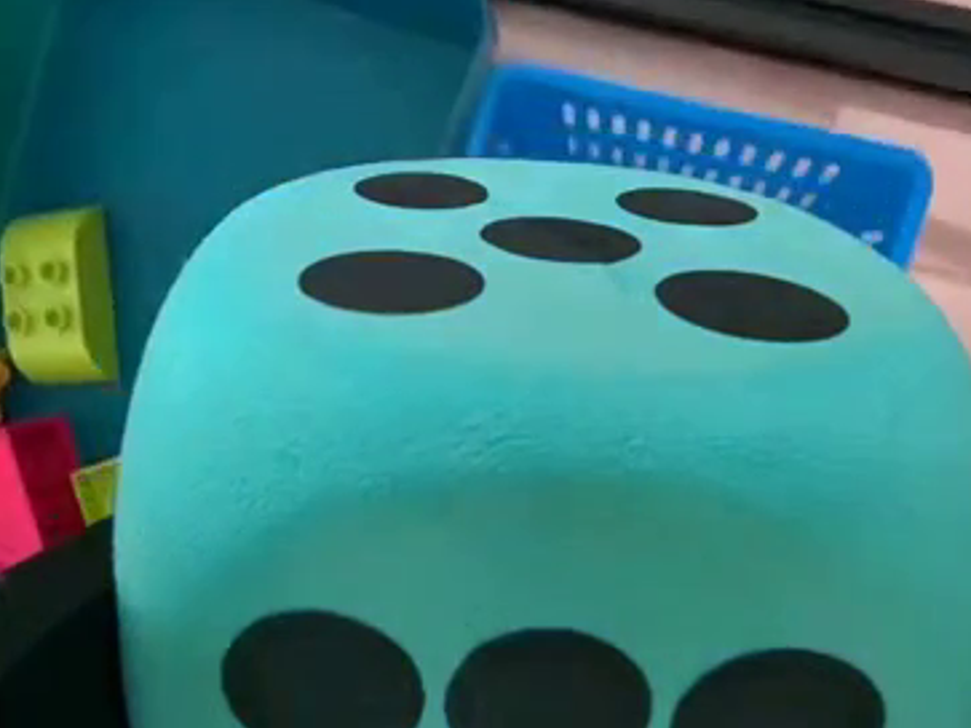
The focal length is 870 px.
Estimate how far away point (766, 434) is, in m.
0.061
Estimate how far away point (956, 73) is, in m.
0.239
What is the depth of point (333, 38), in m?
0.294
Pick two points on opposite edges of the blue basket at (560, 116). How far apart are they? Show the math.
Physical span ≈ 11.1 cm
Edges: (486, 99), (924, 212)
Span in the image = √((924 − 486)² + (212 − 99)²) = 452 px
